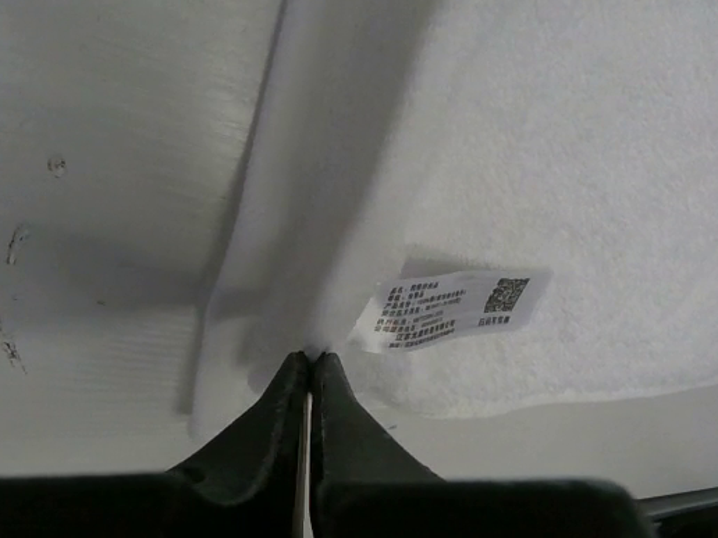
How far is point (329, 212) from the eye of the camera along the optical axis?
0.488 ft

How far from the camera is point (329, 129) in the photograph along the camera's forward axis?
13.7 centimetres

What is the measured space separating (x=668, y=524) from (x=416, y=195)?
0.476 metres

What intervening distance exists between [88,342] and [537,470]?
26.4 centimetres

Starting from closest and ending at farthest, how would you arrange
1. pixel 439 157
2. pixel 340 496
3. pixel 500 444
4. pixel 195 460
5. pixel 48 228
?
1. pixel 340 496
2. pixel 195 460
3. pixel 48 228
4. pixel 439 157
5. pixel 500 444

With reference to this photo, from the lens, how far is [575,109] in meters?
0.162

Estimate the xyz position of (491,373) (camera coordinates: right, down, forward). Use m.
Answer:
(0.054, 0.042, 0.220)

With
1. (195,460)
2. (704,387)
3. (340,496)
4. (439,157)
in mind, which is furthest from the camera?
(704,387)

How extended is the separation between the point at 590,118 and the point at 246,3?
109mm

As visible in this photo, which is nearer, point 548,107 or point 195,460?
point 195,460

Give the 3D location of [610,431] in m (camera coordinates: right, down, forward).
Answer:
(0.149, 0.097, 0.324)

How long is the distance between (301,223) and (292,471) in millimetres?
85

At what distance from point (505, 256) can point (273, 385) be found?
0.341 ft

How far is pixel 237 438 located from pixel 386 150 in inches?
3.36

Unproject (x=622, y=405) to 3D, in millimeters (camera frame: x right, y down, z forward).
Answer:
(149, 77, 309)

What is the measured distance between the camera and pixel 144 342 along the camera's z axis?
154 mm

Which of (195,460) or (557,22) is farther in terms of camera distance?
(557,22)

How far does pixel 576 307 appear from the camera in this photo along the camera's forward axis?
218 millimetres

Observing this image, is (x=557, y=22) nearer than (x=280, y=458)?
No

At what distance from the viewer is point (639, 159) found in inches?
7.31

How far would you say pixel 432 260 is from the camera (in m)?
0.175

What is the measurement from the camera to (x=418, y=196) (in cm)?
15.8

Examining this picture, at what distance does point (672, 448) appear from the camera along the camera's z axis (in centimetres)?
38.2
